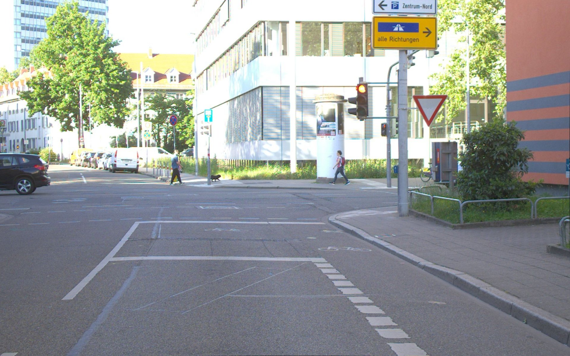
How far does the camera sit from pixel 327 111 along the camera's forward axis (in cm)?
4814

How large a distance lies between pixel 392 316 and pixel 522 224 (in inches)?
401

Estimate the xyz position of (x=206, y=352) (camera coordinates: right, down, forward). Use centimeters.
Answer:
(-59, 137, 788)

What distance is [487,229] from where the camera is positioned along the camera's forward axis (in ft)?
63.8

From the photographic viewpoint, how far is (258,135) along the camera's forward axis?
64651 mm

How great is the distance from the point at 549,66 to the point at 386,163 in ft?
87.7

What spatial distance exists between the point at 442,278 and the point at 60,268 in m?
5.22

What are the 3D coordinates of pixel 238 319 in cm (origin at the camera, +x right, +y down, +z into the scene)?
(-41, 134, 942)

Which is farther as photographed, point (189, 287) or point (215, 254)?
point (215, 254)

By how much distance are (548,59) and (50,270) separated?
17144 mm

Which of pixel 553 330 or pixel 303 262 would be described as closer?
pixel 553 330

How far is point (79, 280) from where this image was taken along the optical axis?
12487mm

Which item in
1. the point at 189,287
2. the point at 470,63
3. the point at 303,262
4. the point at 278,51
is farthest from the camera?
the point at 278,51

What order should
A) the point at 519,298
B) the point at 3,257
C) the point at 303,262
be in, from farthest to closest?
the point at 3,257, the point at 303,262, the point at 519,298

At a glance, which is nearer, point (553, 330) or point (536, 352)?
point (536, 352)

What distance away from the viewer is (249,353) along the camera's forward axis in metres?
7.92

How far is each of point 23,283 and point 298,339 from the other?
17.1ft

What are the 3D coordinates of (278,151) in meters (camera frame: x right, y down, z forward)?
(-0.30, -1.34, 58.70)

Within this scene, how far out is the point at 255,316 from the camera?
9632 millimetres

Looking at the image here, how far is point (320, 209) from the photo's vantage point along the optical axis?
92.8 feet

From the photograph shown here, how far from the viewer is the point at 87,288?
11.7 meters

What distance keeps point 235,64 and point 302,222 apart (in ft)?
178

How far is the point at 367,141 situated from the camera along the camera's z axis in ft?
195
